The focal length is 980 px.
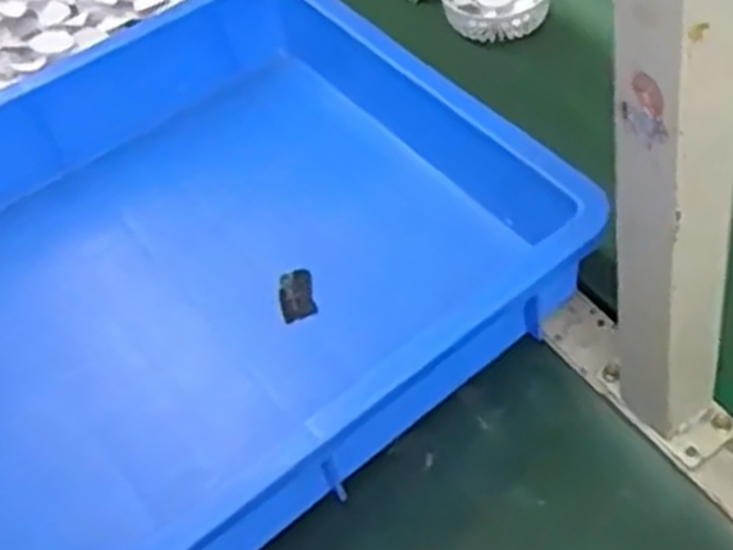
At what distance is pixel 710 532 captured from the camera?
19.56 inches

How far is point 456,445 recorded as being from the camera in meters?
0.556

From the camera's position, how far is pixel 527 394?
1.836 feet

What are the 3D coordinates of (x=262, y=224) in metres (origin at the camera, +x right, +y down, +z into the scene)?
(-0.067, -0.036, 0.683)

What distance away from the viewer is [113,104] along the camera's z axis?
0.736 metres

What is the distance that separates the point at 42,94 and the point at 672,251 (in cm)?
46.9

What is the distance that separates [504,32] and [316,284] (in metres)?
0.275

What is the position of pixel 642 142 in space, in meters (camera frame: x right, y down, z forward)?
(0.113, -0.053, 0.385)

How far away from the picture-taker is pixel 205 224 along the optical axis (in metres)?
0.691

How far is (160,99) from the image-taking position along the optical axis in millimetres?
753

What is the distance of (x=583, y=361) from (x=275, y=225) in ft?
0.760

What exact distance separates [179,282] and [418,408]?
0.646 ft

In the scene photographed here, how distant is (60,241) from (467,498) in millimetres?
332

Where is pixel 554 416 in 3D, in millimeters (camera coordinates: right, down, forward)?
(105, 78, 550)

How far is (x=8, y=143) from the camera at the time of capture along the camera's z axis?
712 millimetres

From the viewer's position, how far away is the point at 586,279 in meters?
0.605

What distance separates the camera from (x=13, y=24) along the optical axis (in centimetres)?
82.4
